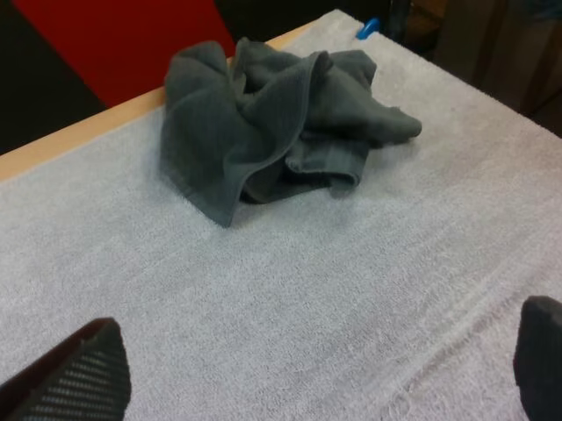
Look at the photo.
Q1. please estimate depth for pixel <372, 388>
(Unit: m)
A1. 0.420

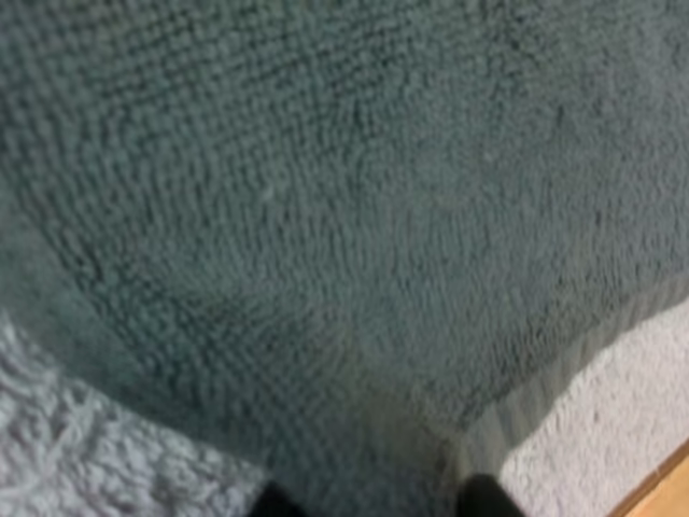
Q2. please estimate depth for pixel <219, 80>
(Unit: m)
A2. 0.115

